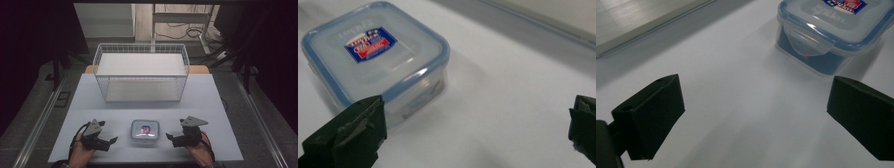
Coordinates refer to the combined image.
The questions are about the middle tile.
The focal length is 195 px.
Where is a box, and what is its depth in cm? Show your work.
Pixel: (376, 58)
Endpoints: (328, 94), (429, 28)
Size in pixels = √((429 − 328)² + (94 − 28)²) = 121 px
True size ≈ 9.5 cm
Depth = focal length × true size ÷ size in pixels = 195 × 9.5 ÷ 121 = 15.3 cm
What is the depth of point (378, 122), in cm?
8.1
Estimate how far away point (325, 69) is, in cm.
15.1
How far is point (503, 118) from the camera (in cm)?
17.3
